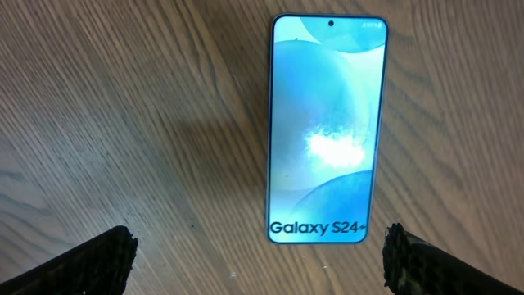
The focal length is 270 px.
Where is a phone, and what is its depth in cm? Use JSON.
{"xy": [328, 47], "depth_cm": 16.9}
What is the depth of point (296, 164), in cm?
18.4
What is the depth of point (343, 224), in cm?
19.4
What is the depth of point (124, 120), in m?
0.181
